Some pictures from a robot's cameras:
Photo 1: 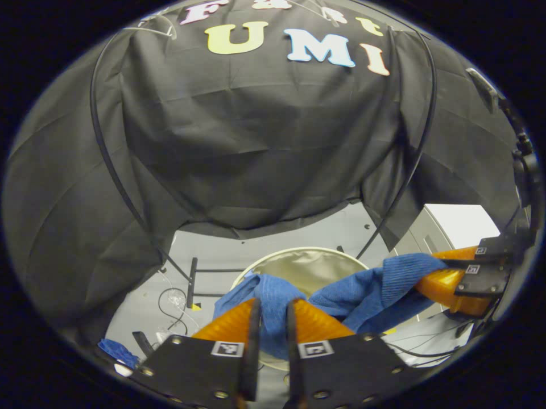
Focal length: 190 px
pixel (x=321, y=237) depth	48 in
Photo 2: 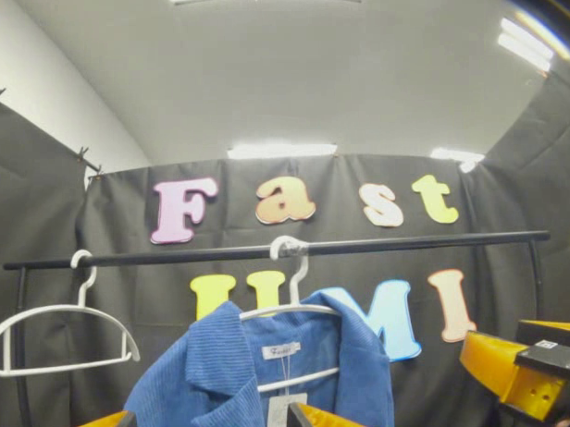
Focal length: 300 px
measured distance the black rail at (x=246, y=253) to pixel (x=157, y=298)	30 in
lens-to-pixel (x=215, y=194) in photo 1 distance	41 in
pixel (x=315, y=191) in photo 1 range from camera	45 in
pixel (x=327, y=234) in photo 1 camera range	48 in
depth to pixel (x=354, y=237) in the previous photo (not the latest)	47 in
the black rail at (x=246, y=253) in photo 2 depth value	15 in
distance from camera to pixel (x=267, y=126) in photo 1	31 in
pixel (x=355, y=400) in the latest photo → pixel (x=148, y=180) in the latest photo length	50 in
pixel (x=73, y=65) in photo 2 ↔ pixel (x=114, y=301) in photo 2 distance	79 in
